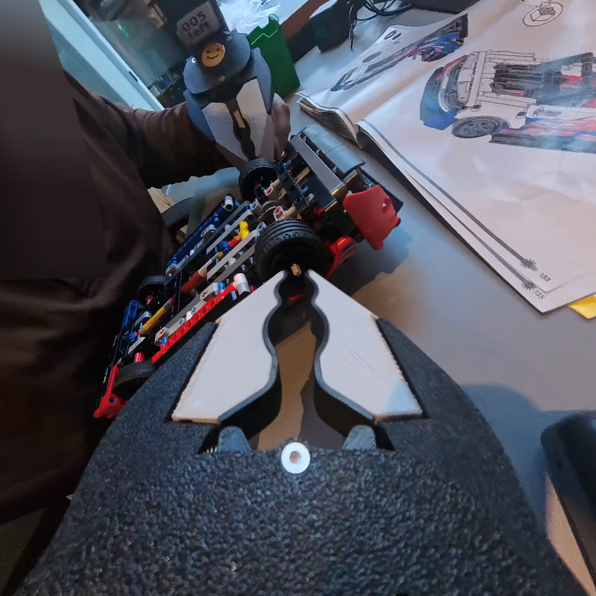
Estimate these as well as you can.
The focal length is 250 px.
Estimate the camera's range to point column 52, row 481. Report lengths in millimeters. 212
In this picture, how far from the camera is point column 156, row 48? Report lengths in millimeters. 4446
Could you estimate how far point column 375, row 379 is from the camera? Report lengths in millimeters. 73
Point column 52, row 481 and point column 375, row 379: distance? Report lengths in millimeters. 299
How far is point column 156, row 48 from point column 158, row 162? Report lengths in millimeters. 6291
